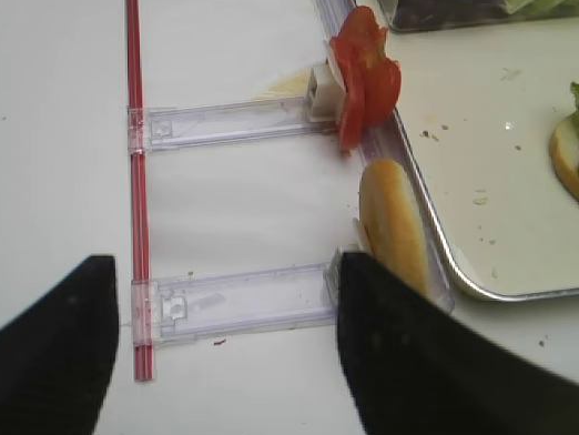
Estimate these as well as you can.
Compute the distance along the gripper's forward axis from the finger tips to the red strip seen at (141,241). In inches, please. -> 8.3 in
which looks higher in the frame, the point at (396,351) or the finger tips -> The finger tips
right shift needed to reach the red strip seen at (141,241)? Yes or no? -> No
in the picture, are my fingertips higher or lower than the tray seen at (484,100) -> Lower
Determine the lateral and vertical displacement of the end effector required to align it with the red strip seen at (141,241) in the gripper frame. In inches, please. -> Left: 2.1 in / down: 4.1 in
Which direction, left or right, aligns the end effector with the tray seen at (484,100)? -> Right
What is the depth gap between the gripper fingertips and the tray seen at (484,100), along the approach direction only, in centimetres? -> 29.4 cm
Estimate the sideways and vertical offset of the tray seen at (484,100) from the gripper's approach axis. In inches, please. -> Right: 7.7 in / down: 1.3 in
